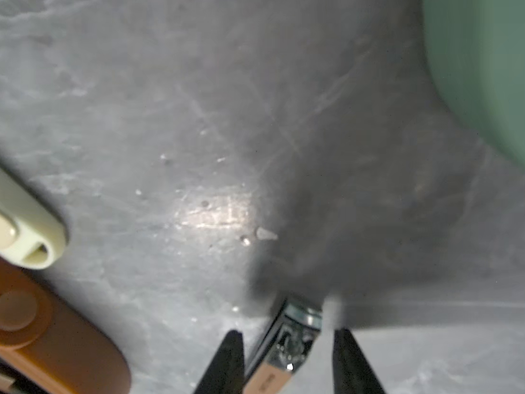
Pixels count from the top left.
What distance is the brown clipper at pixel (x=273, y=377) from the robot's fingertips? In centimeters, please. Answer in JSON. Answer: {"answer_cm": 2.2}
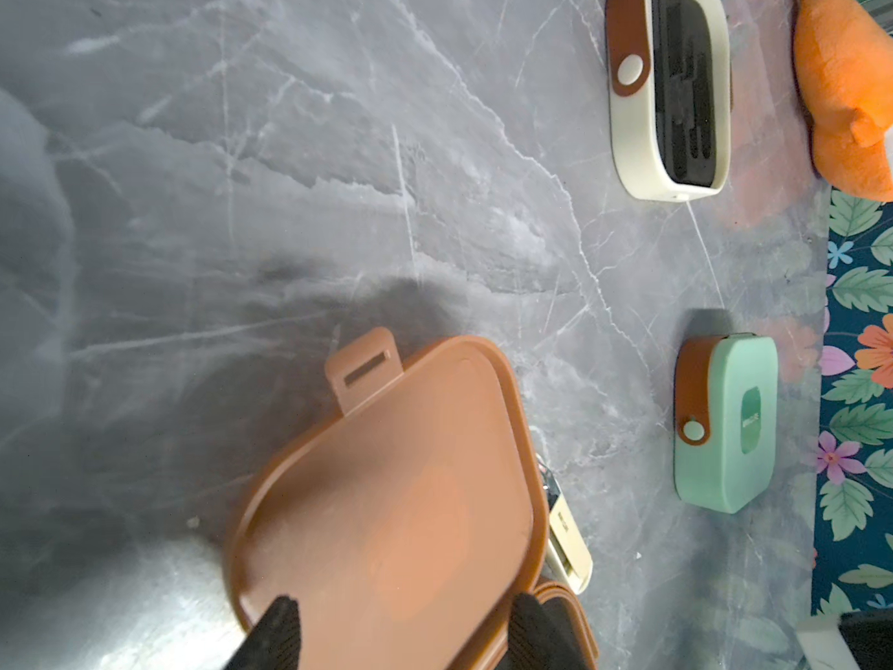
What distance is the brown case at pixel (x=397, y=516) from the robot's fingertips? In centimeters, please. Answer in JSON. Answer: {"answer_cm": 3.7}
